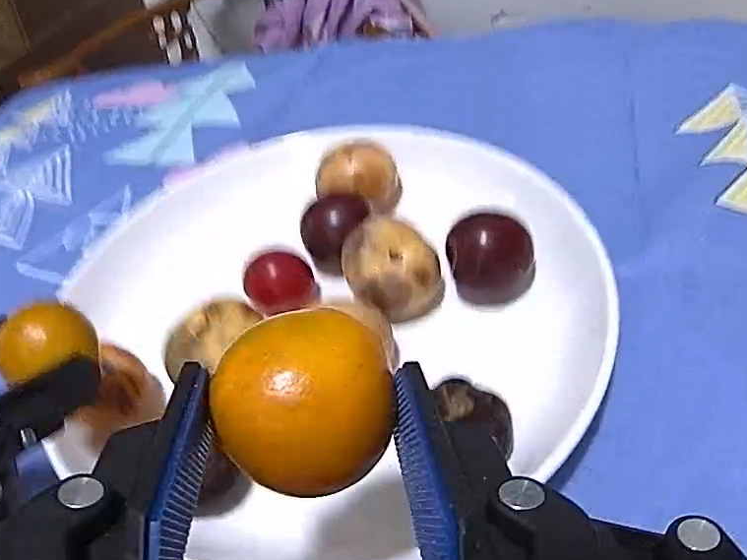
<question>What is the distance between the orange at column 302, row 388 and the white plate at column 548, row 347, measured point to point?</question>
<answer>approx. 16.3 cm</answer>
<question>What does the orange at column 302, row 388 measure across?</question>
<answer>approx. 3.5 cm</answer>
